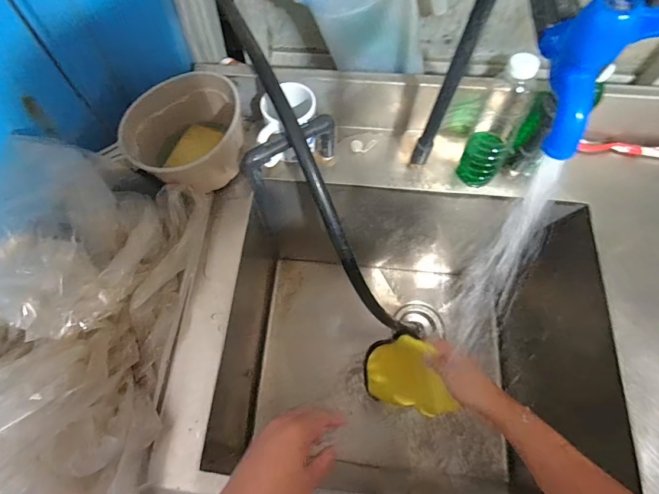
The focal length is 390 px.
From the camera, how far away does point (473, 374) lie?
0.517m

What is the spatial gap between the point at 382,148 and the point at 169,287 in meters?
0.399

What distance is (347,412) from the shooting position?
2.706ft

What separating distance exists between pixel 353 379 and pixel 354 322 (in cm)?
12.3

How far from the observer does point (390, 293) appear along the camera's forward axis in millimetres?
928

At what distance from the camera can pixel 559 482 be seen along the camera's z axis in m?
0.429

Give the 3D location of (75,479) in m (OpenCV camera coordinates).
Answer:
(-0.279, 0.255, 0.407)

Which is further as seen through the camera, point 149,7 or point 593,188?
point 593,188

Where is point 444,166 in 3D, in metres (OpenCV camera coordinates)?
(0.187, -0.132, 0.655)

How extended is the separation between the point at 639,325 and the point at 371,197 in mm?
411

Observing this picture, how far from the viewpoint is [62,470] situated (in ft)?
1.326

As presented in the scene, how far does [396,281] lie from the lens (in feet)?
3.058

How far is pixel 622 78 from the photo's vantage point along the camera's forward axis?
70.9 centimetres

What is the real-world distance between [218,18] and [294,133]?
30.7cm

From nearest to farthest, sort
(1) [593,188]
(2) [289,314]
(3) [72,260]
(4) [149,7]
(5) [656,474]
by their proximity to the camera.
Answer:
(3) [72,260] → (5) [656,474] → (4) [149,7] → (1) [593,188] → (2) [289,314]

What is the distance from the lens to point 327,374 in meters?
0.858

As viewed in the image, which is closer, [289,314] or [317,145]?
[317,145]

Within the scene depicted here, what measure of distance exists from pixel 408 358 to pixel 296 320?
0.338 meters

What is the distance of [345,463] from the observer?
2.602 ft

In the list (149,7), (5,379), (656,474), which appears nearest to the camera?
(5,379)

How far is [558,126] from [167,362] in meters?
0.504

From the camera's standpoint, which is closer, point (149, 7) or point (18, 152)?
point (18, 152)

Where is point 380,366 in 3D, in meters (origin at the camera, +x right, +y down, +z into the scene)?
(0.089, 0.215, 0.703)
